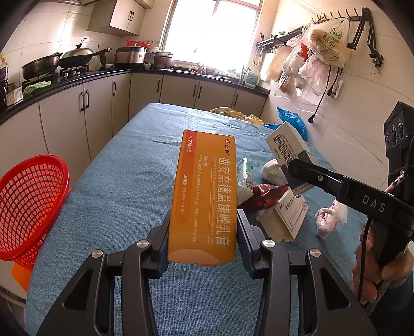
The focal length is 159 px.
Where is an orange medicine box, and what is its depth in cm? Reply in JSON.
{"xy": [205, 196], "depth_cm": 10.6}
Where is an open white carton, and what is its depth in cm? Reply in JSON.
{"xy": [287, 217], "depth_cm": 17.3}
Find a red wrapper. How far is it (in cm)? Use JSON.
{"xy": [264, 196], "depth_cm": 16.8}
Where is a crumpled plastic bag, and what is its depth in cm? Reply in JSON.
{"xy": [331, 217], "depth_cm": 18.1}
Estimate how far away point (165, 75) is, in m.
1.332
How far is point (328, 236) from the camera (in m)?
0.196
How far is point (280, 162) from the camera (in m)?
0.157
